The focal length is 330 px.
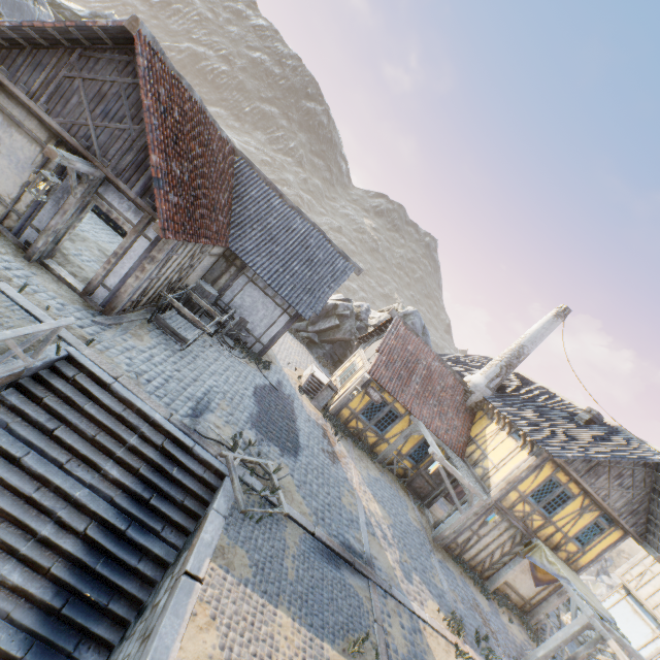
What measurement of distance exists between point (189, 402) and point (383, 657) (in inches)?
284

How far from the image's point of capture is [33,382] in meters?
6.54

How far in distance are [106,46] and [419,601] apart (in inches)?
643

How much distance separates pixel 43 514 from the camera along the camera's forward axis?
5828mm

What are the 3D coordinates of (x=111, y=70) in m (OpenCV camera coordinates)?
(-4.98, -5.92, 7.53)

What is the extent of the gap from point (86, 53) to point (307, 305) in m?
9.41

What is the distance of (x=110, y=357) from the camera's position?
788 cm

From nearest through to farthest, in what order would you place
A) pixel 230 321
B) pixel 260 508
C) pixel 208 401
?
1. pixel 260 508
2. pixel 208 401
3. pixel 230 321

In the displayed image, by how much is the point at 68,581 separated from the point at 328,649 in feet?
15.7

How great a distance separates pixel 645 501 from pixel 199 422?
1746cm

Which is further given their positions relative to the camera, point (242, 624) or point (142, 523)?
point (142, 523)

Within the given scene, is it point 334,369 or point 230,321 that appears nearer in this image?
point 230,321

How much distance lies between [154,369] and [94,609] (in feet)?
16.1

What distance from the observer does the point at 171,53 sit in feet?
236

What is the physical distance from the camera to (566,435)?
1355 cm

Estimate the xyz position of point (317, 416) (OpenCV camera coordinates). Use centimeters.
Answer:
(-58, 387, 1484)

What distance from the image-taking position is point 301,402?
14.7 metres

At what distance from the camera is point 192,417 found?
8.41m

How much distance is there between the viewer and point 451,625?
9.63 meters

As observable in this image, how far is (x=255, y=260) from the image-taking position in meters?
13.3

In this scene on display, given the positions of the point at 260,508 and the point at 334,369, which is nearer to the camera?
the point at 260,508

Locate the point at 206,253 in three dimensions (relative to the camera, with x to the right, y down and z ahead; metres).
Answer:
(-4.38, -2.73, 11.73)

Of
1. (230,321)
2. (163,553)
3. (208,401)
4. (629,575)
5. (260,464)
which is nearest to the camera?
(163,553)
